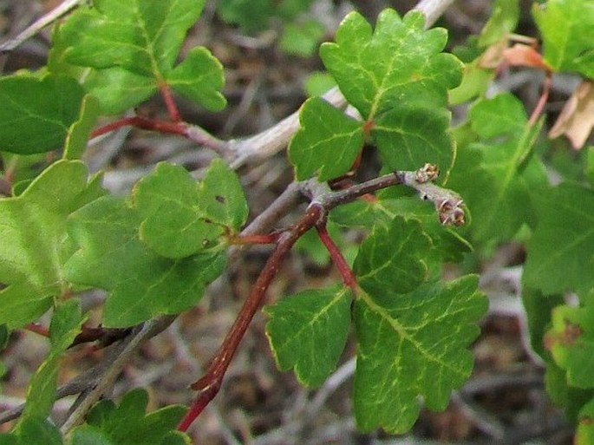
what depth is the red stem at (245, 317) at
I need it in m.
About 0.198 m from the camera.
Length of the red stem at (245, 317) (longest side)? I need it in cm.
close to 4.2 cm
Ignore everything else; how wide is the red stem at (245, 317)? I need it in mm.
Roughly 2 mm.
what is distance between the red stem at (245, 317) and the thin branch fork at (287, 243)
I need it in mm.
That's roughly 14 mm.
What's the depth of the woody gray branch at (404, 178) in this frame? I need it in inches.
About 7.7 in from the camera.
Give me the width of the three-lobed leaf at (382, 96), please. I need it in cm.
I'd put it at 2.8 cm.
